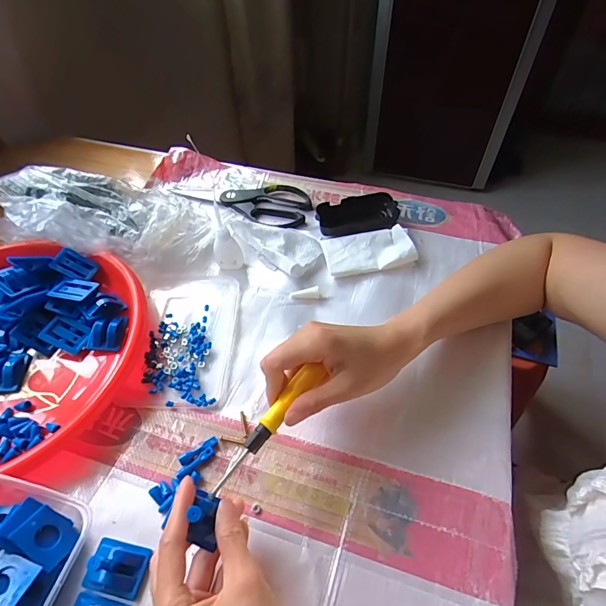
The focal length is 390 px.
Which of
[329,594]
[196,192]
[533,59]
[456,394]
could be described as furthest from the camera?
[533,59]

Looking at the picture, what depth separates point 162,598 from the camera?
240 mm

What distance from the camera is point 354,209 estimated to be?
0.552 meters

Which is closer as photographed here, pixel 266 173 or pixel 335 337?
pixel 335 337

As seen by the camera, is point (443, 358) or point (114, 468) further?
point (443, 358)

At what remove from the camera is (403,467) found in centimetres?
35.1

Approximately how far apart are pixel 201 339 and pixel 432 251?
0.321m

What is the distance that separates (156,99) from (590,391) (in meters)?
1.895

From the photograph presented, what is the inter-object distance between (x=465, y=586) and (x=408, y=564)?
43 millimetres

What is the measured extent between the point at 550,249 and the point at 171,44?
4.550 ft

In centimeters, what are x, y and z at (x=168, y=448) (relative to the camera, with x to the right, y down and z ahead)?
(-12.7, 13.6, 36.8)

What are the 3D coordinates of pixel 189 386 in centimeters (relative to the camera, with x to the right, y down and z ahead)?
(-11.6, 8.6, 39.9)

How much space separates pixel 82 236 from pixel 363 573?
0.436 metres

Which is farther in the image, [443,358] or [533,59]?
[533,59]

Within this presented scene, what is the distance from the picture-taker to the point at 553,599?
361mm

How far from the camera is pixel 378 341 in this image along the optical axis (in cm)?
34.4

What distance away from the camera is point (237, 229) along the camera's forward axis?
1.753ft

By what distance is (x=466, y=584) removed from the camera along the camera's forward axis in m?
0.299

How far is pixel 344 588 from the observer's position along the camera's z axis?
0.982 feet

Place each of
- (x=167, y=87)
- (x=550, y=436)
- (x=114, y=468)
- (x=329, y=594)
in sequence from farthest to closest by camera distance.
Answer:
(x=167, y=87), (x=550, y=436), (x=114, y=468), (x=329, y=594)

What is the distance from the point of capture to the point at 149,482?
352mm

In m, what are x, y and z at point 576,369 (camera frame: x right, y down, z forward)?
(0.925, 0.224, 1.324)

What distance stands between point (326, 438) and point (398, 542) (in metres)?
0.101
